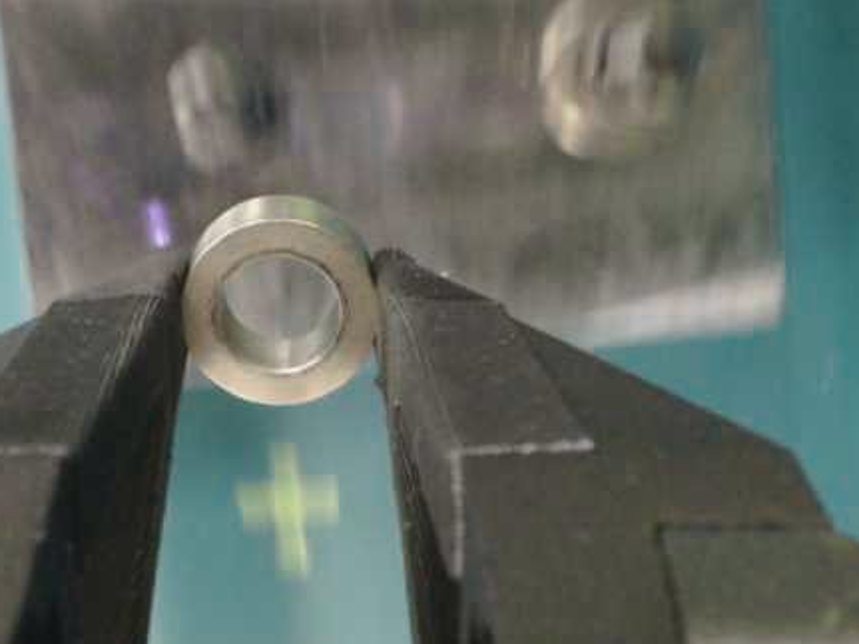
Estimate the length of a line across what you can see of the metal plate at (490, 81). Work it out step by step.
Physical span ≈ 14.8 cm
Opposite edges: (14, 123), (768, 57)
Span in the image = √((768 − 14)² + (123 − 57)²) = 757 px
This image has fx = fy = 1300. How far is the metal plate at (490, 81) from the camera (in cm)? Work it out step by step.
Depth = focal length × physical span / span in the image = 1300 × 14.8 / 757 = 25.4 cm
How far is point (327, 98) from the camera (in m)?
0.253
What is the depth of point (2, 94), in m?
0.278
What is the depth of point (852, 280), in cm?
28.1
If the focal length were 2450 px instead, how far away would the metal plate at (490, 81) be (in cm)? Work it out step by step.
Depth = focal length × physical span / span in the image = 2450 × 14.8 / 757 = 47.9 cm
